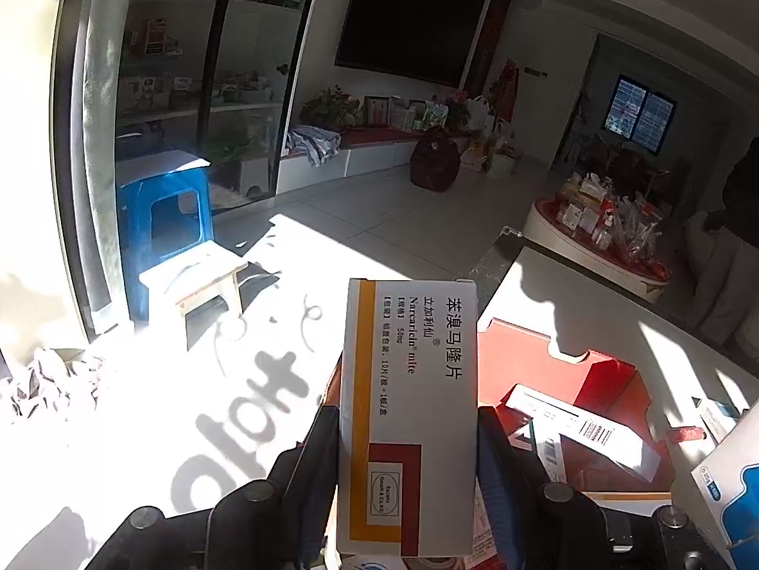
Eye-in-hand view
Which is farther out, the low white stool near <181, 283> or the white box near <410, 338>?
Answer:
The low white stool.
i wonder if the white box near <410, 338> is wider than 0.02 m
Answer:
Yes.
